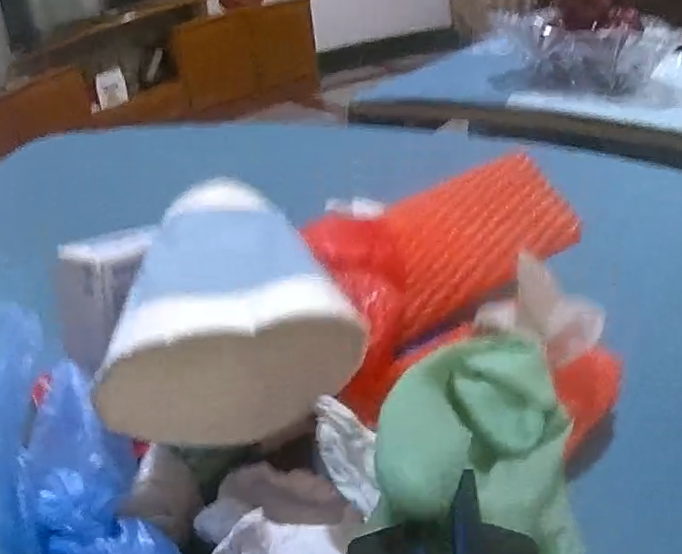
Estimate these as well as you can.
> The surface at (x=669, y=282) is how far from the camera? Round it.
0.28 metres.
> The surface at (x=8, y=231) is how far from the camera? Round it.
0.57 metres.
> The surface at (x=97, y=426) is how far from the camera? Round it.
0.15 metres.
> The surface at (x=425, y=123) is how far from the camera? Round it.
0.66 metres.
